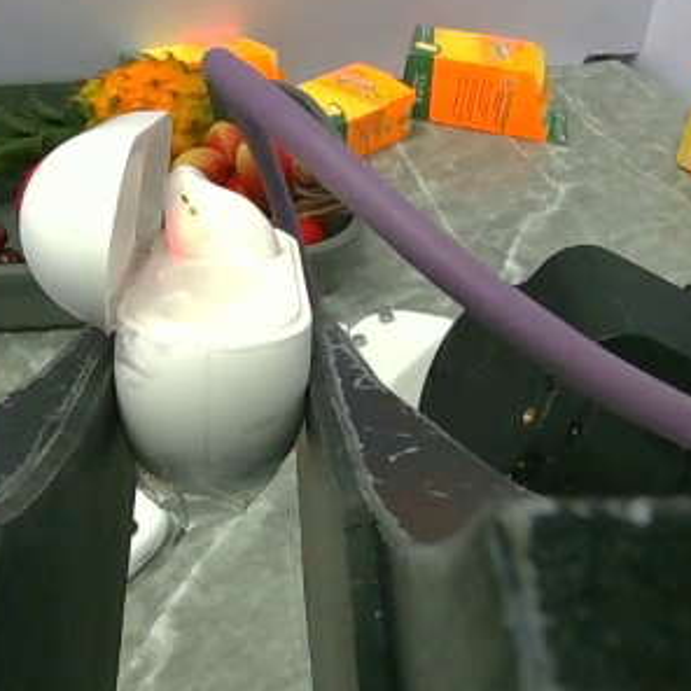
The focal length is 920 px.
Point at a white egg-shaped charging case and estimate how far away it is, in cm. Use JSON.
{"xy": [150, 255], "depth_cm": 12.7}
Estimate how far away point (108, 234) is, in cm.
10.5
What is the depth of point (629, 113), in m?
0.914
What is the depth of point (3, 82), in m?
0.734
